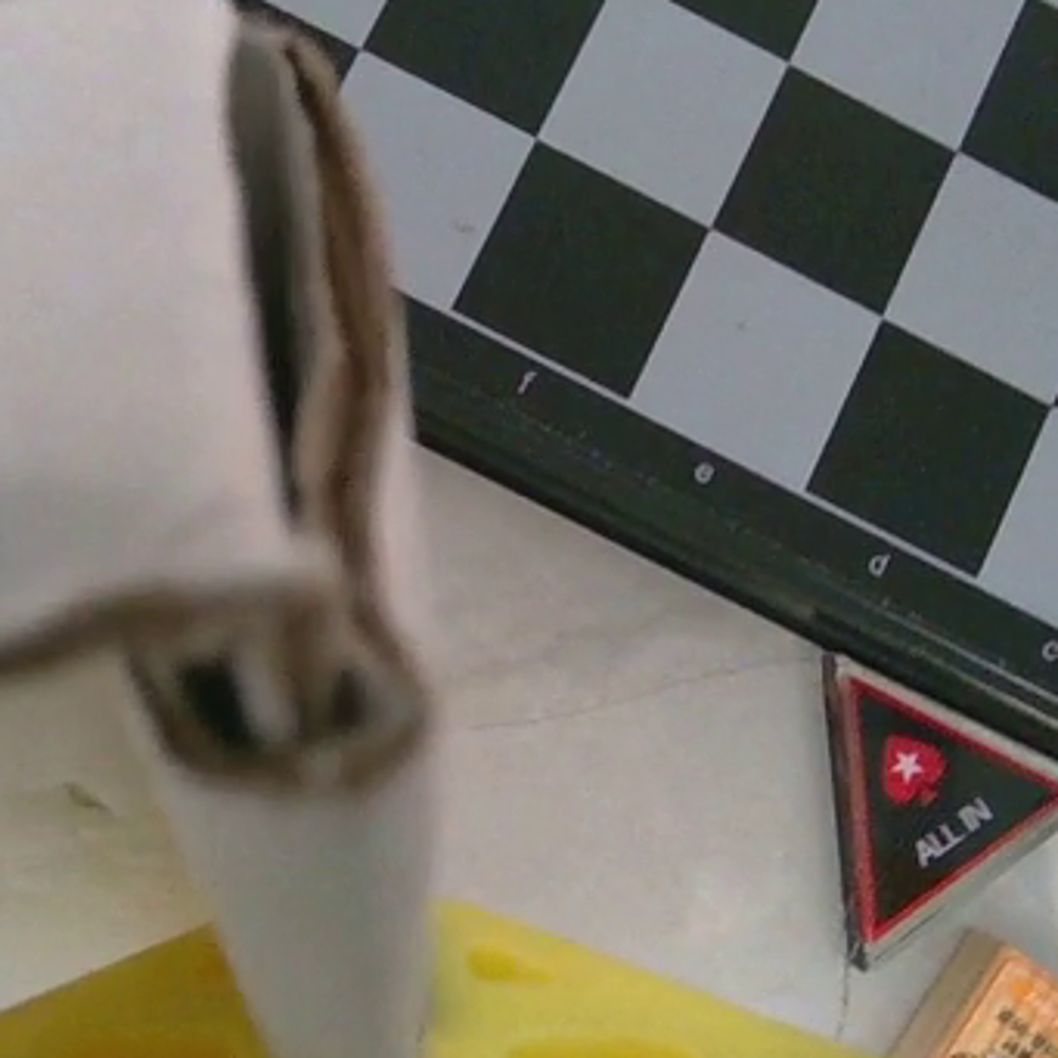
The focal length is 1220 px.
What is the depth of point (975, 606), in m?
0.243
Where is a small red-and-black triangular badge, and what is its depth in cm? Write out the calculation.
Pixel: (941, 798)
Edge pixels: (850, 951), (966, 720)
Apparent size = √((966 - 850)² + (951 - 720)²) = 258 px
Physical size ≈ 5.8 cm
Distance from the camera = focal length × physical size / apparent size = 1220 × 5.8 / 258 = 27.4 cm
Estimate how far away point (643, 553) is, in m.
0.282
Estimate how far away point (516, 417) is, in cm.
24.0
